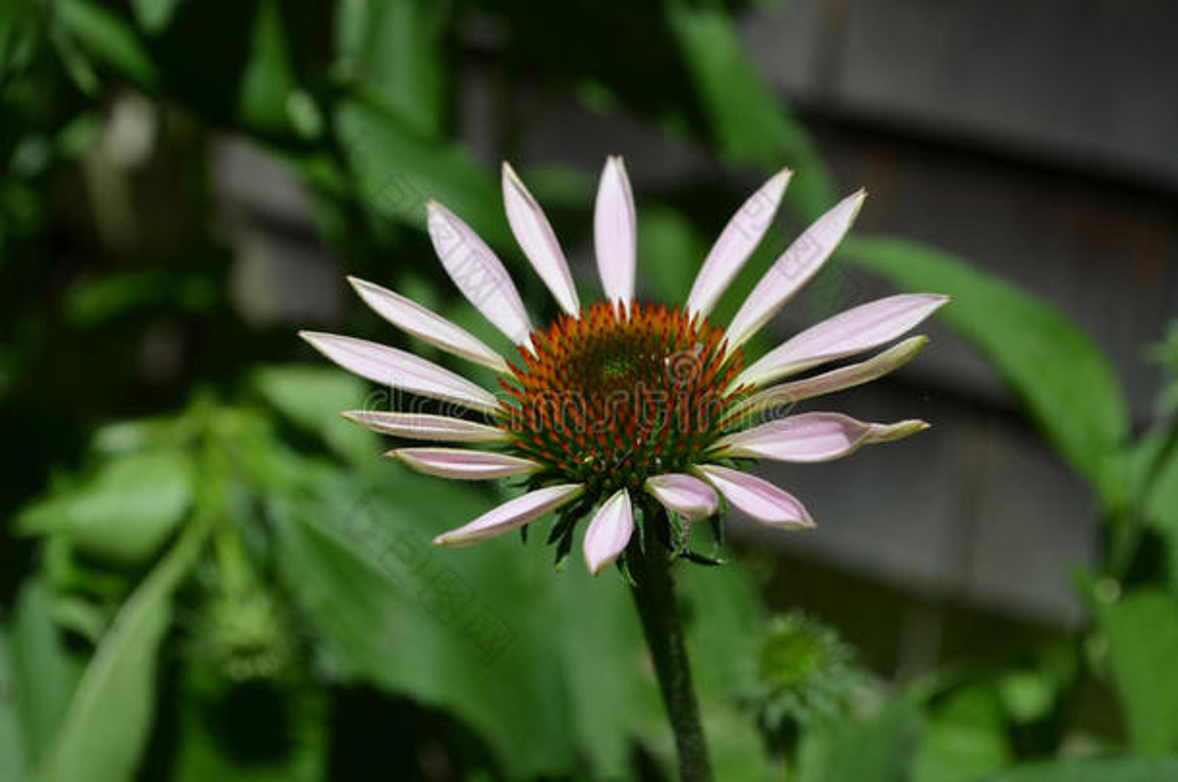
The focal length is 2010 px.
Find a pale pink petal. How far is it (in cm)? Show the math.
Pixel: (812, 437)
Edge pixels: (715, 446), (927, 427)
Size in the image = √((927 - 715)² + (446 - 427)²) = 213 px
Real size ≈ 3.0 cm
Distance from the camera = focal length · real size / size in the image = 2010 · 3.0 / 213 = 28.3 cm
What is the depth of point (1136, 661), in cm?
41.7
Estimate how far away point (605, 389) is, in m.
0.333
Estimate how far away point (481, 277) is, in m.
0.324
